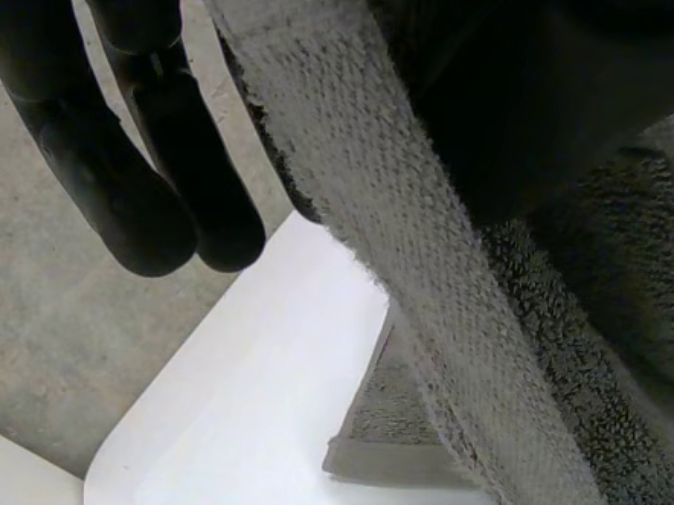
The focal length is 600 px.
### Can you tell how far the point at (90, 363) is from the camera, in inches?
24.0 inches

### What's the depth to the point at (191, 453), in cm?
44.7 centimetres

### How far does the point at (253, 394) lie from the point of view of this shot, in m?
0.434 metres

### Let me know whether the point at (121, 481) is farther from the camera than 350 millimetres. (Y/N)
Y

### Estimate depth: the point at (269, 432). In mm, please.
382 millimetres

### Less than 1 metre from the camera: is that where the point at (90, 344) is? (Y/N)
Y

